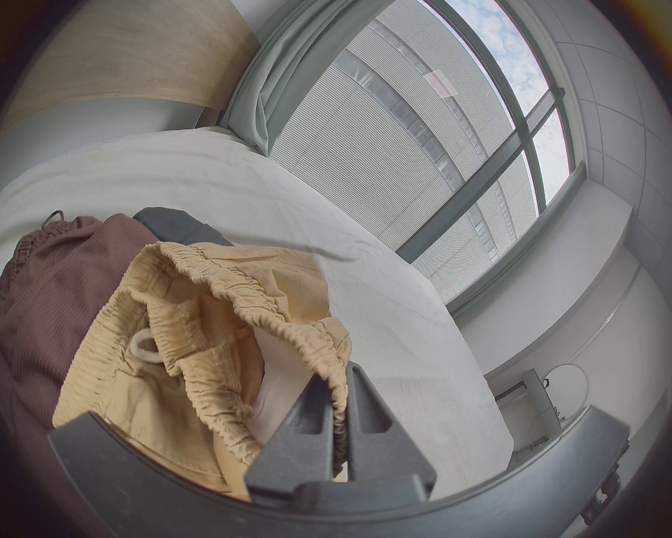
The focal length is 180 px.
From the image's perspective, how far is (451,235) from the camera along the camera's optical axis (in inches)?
53.67

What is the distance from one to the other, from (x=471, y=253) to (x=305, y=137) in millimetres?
1717

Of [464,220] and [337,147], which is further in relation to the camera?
[464,220]

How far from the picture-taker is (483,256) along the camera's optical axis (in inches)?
61.18

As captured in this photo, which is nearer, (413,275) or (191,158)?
(191,158)

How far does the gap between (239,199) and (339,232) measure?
0.414 meters

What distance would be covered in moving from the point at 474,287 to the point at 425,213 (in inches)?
42.19

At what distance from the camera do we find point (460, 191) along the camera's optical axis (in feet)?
3.996

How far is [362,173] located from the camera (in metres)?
1.057

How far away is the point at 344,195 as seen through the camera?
112.8 centimetres

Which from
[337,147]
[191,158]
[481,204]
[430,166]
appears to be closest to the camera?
[191,158]

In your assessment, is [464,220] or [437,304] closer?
[437,304]

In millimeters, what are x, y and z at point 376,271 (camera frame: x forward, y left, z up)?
(703, -162, -7)

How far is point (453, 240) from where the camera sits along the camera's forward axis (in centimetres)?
139.6

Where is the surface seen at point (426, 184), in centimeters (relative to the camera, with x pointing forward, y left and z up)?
(116.8, -66.5, 62.1)

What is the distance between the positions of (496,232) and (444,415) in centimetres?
183.1

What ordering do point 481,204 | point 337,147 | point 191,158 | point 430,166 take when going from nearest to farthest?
point 191,158
point 337,147
point 430,166
point 481,204

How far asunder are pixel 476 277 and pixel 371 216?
1.472m

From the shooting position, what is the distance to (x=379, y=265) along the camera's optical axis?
78.3 centimetres

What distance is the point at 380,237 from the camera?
1385 millimetres

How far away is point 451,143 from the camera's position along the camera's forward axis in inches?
38.89

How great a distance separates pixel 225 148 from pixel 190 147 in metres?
0.188

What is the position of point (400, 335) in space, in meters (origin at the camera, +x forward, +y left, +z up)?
(0.470, -0.179, -0.181)
